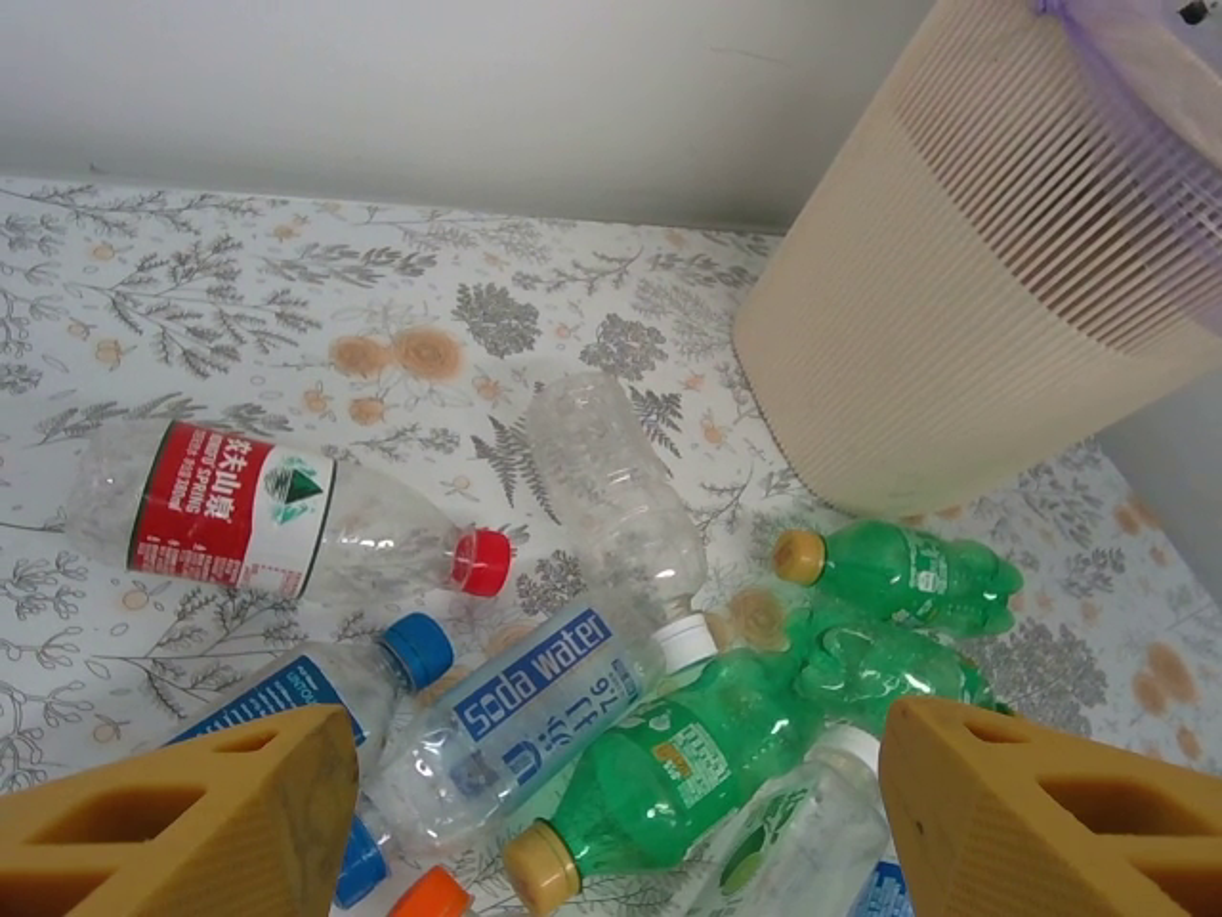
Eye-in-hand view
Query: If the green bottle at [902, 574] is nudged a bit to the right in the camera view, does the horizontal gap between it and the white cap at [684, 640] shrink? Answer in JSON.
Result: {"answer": "no"}
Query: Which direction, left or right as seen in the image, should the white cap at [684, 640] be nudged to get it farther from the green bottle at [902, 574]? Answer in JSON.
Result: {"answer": "left"}
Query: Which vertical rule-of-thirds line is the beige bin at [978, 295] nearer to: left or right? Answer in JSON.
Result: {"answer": "right"}
